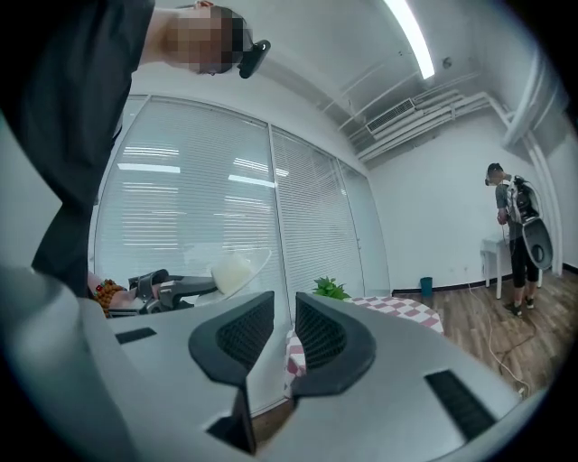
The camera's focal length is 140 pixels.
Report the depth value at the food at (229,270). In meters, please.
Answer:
0.214 meters or so.
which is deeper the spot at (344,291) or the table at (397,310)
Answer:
The spot at (344,291) is further.
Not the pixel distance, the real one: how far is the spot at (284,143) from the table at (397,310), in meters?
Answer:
1.610 meters or so.
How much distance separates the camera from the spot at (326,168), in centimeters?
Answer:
I'd estimate 156.3 centimeters.
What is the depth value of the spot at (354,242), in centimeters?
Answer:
153.6 centimeters from the camera.
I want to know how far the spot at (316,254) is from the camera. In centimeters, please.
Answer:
About 111.0 centimeters.
